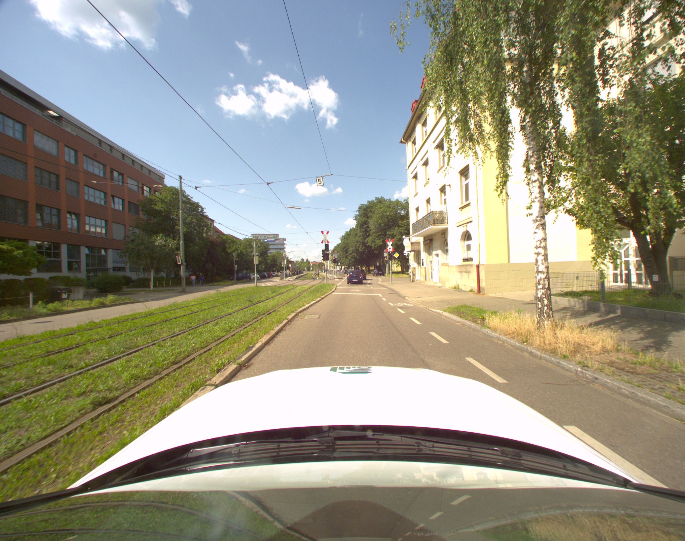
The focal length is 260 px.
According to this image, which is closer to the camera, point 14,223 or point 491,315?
point 491,315

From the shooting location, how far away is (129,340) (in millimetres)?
5830

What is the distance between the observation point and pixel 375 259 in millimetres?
66069

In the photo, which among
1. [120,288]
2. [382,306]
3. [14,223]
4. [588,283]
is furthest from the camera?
[14,223]

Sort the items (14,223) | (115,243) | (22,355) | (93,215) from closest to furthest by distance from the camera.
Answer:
1. (22,355)
2. (14,223)
3. (93,215)
4. (115,243)

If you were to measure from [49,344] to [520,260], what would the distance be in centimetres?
1762

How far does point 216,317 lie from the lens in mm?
8615

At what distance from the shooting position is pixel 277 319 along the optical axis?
7.28 meters

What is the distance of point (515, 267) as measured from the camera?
43.6ft

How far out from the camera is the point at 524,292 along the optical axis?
491 inches

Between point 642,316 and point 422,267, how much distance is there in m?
17.3

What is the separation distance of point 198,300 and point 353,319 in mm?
10352

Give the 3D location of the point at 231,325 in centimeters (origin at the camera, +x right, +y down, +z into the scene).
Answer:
(-321, 154, 711)

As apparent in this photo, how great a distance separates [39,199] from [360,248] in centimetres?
5249

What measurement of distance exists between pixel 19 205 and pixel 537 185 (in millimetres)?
45581

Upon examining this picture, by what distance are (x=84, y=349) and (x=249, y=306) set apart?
20.2ft

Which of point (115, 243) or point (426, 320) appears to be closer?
point (426, 320)

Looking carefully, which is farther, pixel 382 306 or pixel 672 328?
pixel 382 306

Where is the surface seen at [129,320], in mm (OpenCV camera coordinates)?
(-7159, 1668, 8405)

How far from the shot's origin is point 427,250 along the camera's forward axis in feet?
74.4

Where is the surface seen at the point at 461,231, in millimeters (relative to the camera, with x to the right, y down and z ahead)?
(7121, -2331, 16028)

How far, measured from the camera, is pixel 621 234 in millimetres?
3695

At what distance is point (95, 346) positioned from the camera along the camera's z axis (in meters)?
5.36
